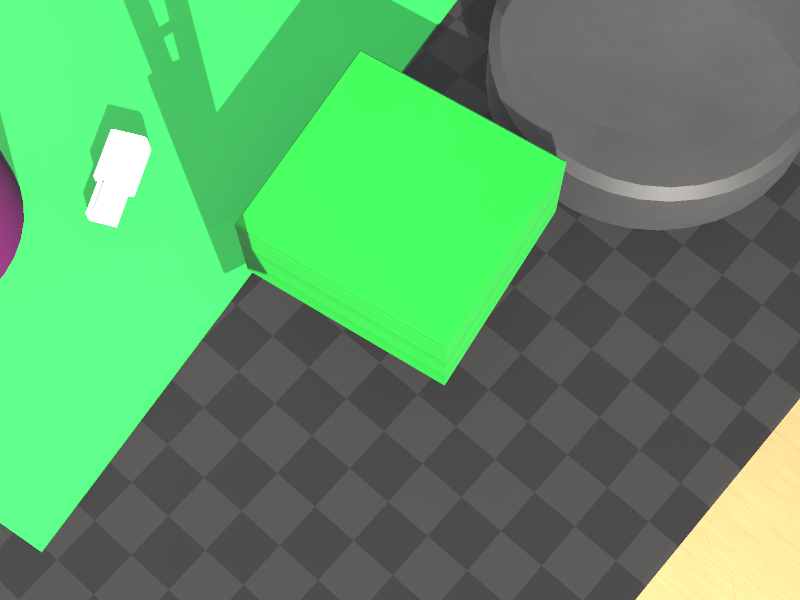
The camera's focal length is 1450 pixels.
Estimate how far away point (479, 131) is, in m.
0.532
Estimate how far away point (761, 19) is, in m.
0.432
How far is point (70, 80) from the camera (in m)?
0.593
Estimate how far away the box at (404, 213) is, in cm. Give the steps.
Physical size ≈ 9.7 cm
Endpoints: (290, 147), (512, 277)
Size in the image = √((512 − 290)² + (277 − 147)²) = 257 px
Distance = focal length × physical size / size in the image = 1450 × 9.7 / 257 = 54.7 cm
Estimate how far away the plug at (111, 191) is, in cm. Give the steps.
Physical size ≈ 3.8 cm
Endpoints: (100, 223), (132, 134)
Size in the image = √((132 − 100)² + (223 − 134)²) = 95 px
Distance = focal length × physical size / size in the image = 1450 × 3.8 / 95 = 58.0 cm
